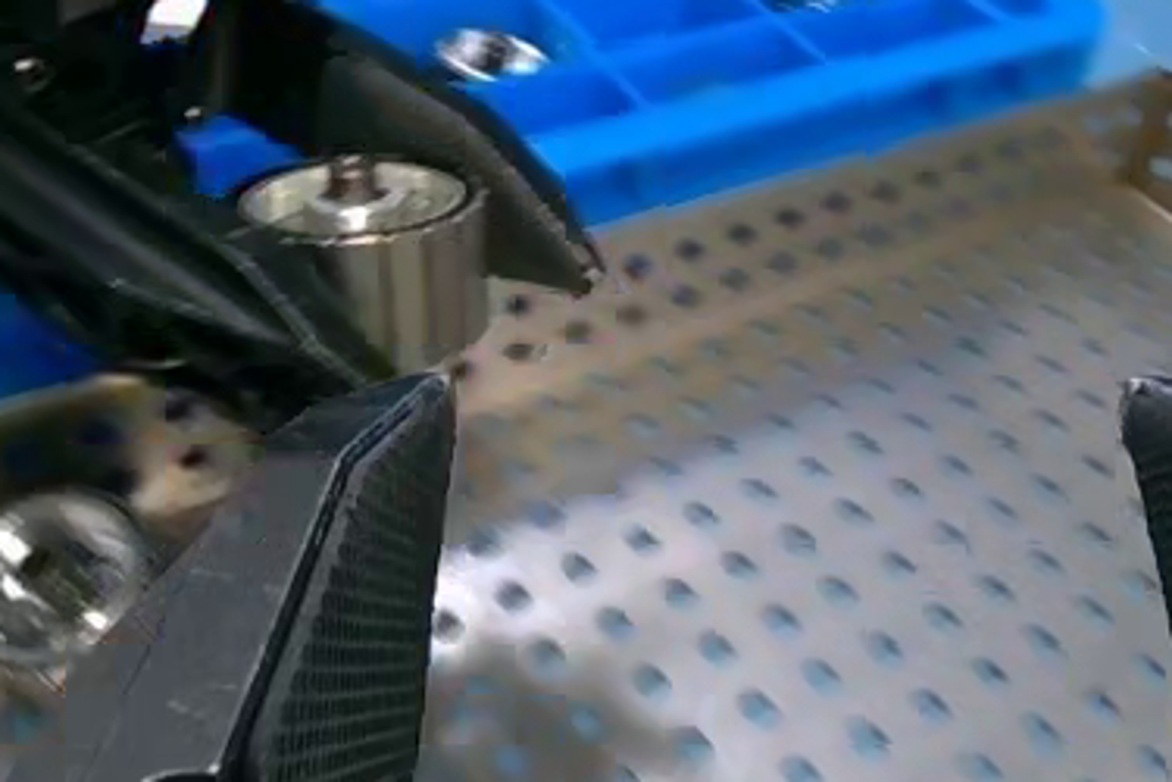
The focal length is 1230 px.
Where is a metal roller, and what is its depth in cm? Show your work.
Position in the image: (398, 229)
Endpoints: (321, 164), (483, 325)
Size in pixels = √((483 - 321)² + (325 - 164)²) = 228 px
Real size ≈ 3.3 cm
Distance = focal length × real size / size in pixels = 1230 × 3.3 / 228 = 17.8 cm
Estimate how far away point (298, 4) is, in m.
0.199
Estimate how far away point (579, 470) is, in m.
0.272
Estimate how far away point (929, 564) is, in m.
0.261
